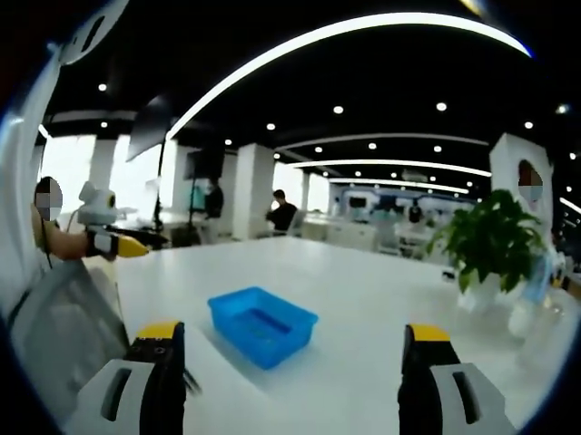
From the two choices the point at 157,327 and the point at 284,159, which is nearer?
the point at 157,327

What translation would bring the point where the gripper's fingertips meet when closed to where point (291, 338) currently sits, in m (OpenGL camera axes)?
(-0.005, -0.092, -0.119)

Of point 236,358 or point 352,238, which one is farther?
point 352,238

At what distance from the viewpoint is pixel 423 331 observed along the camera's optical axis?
79 mm

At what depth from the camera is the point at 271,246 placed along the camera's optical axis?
109.0 cm

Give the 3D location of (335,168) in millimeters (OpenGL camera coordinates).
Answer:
(1158, 1729, -4937)

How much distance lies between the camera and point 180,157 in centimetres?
357.9

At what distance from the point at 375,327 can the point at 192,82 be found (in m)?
2.96

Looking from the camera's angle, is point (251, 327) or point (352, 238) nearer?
point (251, 327)

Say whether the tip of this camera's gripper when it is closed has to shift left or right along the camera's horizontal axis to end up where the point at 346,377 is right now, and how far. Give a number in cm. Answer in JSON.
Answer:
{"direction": "right", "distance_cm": 7.4}

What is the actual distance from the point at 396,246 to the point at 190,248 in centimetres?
203.0

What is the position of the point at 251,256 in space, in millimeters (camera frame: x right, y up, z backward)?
(-185, -113, -830)

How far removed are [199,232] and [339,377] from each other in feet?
8.09

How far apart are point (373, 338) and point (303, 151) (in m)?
4.91

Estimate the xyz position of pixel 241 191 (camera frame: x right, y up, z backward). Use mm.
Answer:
(-1123, 865, -3995)

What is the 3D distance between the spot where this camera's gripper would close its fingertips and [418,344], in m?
0.08

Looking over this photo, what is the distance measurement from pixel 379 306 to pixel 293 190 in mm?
4785

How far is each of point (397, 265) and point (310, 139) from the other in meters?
3.76

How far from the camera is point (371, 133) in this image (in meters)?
3.25

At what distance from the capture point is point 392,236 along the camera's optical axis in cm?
201.9

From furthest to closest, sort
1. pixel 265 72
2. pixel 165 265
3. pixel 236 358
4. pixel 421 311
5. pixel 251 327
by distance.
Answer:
1. pixel 265 72
2. pixel 165 265
3. pixel 421 311
4. pixel 251 327
5. pixel 236 358

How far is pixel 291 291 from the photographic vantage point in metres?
0.52

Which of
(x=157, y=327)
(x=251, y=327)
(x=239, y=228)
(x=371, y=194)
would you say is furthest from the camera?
(x=371, y=194)

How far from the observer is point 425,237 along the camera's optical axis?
2.20 metres

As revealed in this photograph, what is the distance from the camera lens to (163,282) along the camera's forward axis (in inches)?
17.79

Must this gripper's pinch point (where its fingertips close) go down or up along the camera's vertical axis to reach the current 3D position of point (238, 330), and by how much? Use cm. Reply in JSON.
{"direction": "down", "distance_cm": 8.6}

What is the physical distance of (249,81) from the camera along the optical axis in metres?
2.01
